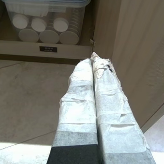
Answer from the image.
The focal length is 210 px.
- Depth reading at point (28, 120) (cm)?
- In this image, the depth of point (28, 120) is roughly 76.3 centimetres.
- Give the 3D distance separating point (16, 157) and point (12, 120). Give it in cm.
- The distance of point (16, 157) from point (12, 120) is about 13.5 centimetres.
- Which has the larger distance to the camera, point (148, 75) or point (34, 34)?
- Depth comparison of point (148, 75) and point (34, 34): the farther is point (34, 34).
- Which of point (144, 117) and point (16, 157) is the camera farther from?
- Between point (16, 157) and point (144, 117), the one that lies farther from the camera is point (16, 157).
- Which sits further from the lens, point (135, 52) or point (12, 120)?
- Comparing point (135, 52) and point (12, 120), the more distant object is point (12, 120).
